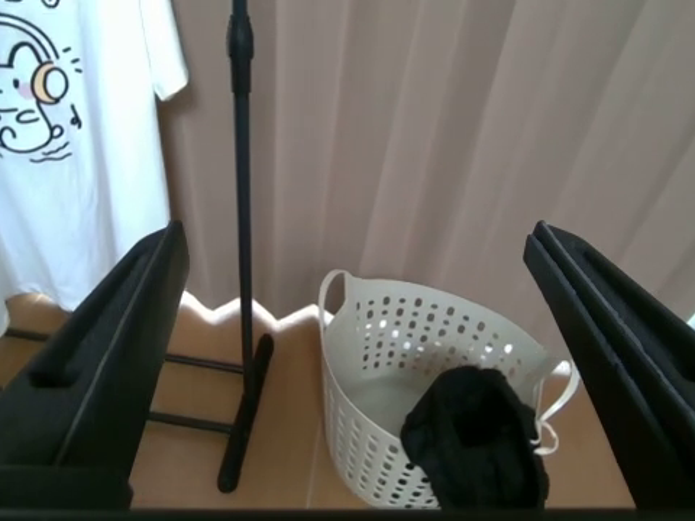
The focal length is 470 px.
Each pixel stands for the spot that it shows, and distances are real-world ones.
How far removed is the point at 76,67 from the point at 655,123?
3.329 ft

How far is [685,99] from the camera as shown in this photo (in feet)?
2.82

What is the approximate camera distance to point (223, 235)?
1.16 metres

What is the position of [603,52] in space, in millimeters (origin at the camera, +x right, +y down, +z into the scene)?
(434, -353, 817)

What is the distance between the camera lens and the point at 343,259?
117.8 centimetres

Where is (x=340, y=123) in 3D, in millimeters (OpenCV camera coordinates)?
(-13, -275, 952)

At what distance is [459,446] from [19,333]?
1123 mm

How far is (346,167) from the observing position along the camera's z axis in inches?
39.72

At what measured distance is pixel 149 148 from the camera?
0.84m

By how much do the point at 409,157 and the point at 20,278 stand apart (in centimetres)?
77.0

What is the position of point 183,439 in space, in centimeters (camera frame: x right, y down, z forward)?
(-36.9, 40.2, 104.1)

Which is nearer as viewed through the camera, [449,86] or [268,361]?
[449,86]

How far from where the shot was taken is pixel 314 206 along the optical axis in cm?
108.7

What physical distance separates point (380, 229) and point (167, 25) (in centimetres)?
59.4

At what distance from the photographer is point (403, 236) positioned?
111.3 centimetres

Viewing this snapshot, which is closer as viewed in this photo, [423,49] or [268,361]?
[423,49]

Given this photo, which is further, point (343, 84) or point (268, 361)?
point (268, 361)

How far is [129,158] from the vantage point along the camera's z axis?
0.84m

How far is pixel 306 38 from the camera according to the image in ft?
2.73

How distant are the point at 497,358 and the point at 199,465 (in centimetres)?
68.3

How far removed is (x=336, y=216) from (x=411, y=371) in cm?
43.2
